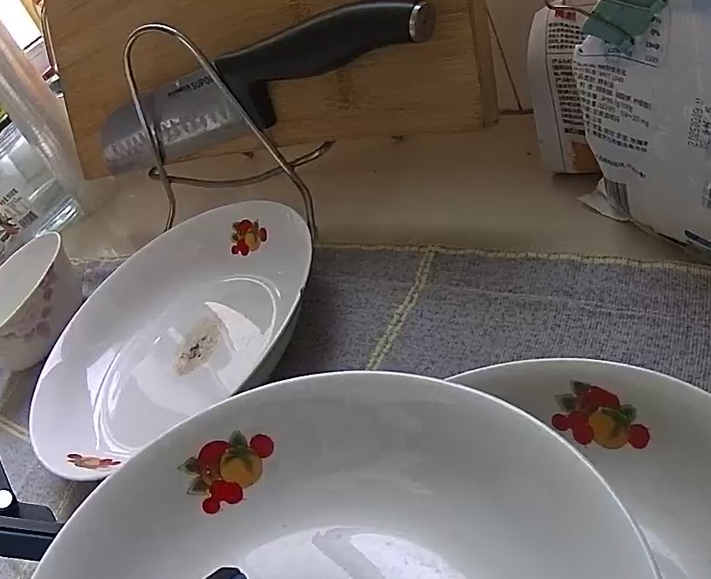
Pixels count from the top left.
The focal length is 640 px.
Looking at the point at [14, 341] and the point at [507, 465], what sits nearer the lens is the point at [507, 465].
The distance from the camera to the point at [702, 470] is 15.5 centimetres.
Relative to the camera, the point at [447, 189] sits at a depth of 34.8 centimetres.
In this image, the depth of the point at [492, 524] is roughly 14.2 centimetres.
The photo places the point at [24, 24] at a depth of 53.7 centimetres.
The point at [560, 116] appears at a camera distance of 29.1 centimetres.
